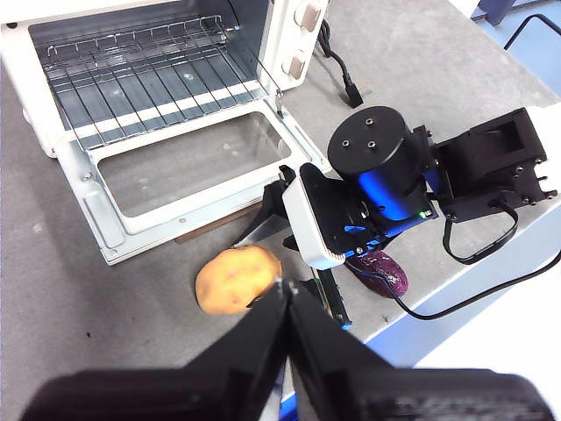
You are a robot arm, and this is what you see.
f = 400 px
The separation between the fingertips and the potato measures eleven inches.
